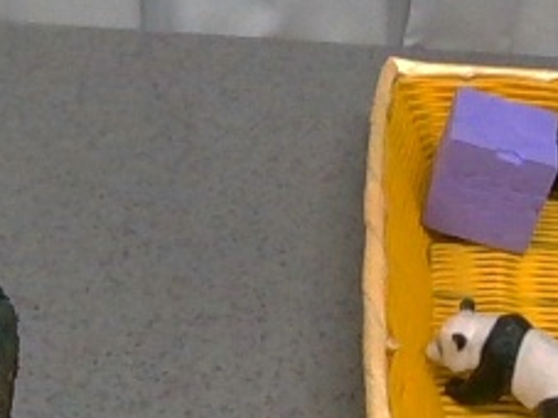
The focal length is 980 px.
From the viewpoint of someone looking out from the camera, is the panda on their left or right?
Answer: Right
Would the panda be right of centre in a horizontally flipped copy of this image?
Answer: No
